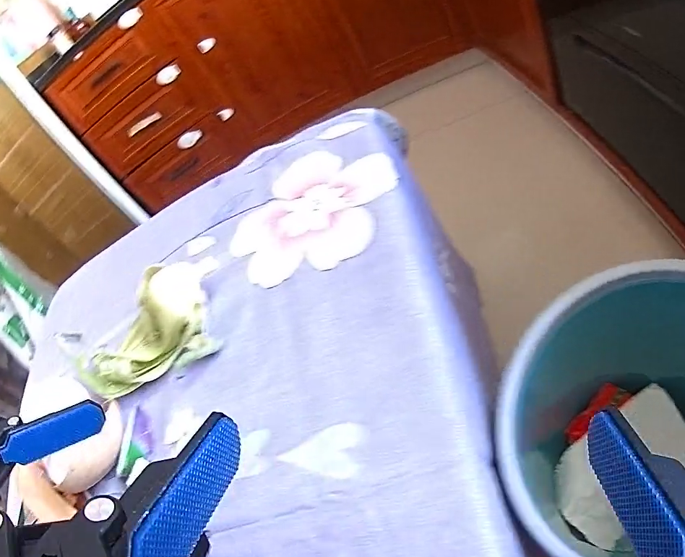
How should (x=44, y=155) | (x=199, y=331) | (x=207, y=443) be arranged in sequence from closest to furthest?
(x=207, y=443) < (x=199, y=331) < (x=44, y=155)

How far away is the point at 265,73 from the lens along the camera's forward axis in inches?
48.77

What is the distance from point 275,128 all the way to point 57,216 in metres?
0.79

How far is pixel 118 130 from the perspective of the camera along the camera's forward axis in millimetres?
1257

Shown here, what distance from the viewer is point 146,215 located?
1487 millimetres

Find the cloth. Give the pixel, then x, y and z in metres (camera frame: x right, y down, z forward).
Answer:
[347,370], at (0.003, 0.059, 0.283)

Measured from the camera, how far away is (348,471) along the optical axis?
24.2 centimetres

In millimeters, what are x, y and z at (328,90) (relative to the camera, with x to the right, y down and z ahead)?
(-60, -591, 1319)

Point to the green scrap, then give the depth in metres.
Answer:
(154, 340), 0.370 metres

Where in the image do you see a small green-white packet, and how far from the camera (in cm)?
(131, 448), 32.6 cm

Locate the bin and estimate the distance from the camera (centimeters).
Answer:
(673, 325), 29.2 centimeters

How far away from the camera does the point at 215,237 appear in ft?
1.49

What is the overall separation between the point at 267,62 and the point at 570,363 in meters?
1.21

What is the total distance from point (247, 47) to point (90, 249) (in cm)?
83.7

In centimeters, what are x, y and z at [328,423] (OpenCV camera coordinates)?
(-1.0, 9.0, 26.6)

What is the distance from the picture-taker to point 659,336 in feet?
1.03

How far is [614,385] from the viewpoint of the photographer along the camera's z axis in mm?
391

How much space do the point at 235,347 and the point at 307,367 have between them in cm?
7.7

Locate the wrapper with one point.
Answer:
(637, 413)

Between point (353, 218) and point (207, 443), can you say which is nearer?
point (207, 443)

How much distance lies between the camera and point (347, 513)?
22.6 centimetres

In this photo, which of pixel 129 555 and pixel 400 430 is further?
pixel 400 430
